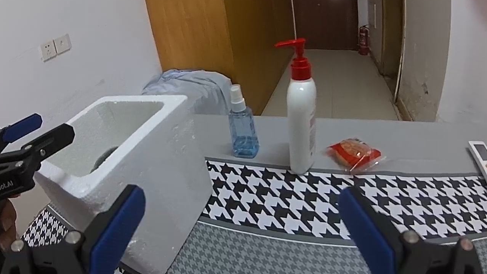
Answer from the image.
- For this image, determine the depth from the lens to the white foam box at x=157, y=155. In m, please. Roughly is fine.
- 0.22 m
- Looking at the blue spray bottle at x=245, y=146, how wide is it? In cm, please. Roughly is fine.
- 4 cm
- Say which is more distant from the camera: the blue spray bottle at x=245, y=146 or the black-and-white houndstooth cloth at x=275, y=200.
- The blue spray bottle
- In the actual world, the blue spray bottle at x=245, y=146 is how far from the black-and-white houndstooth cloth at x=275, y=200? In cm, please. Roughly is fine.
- 12 cm
